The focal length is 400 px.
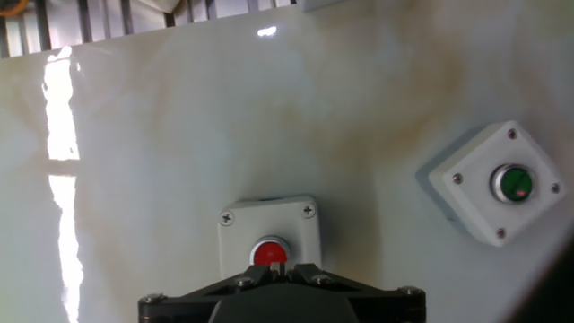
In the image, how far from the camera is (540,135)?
14.72 inches

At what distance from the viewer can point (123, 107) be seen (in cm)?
37.8

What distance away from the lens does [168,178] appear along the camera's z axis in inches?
14.80

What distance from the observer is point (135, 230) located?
375 mm

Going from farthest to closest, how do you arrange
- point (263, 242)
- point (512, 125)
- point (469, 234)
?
point (469, 234)
point (512, 125)
point (263, 242)

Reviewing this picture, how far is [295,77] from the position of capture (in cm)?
37.7

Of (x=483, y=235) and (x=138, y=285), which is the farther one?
(x=138, y=285)

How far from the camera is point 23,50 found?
38.3 cm

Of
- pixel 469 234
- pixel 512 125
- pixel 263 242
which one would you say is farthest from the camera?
pixel 469 234

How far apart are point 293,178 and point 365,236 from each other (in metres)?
0.085

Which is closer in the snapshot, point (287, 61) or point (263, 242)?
point (263, 242)

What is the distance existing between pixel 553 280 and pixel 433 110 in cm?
18.9

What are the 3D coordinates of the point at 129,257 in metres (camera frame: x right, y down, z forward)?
(-0.147, 0.091, 0.374)

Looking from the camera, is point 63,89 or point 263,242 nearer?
point 263,242

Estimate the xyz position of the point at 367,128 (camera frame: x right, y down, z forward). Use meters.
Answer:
(0.072, -0.027, 0.375)

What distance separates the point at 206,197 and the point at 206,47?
0.140 m

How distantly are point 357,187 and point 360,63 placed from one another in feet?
0.378

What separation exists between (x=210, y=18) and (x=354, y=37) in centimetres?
13.7

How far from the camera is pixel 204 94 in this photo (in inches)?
14.87

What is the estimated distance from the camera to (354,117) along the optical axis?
37.6cm

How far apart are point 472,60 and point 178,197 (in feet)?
0.983

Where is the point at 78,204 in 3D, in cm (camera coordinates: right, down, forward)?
(-19.5, 4.3, 37.6)

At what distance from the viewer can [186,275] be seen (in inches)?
14.70
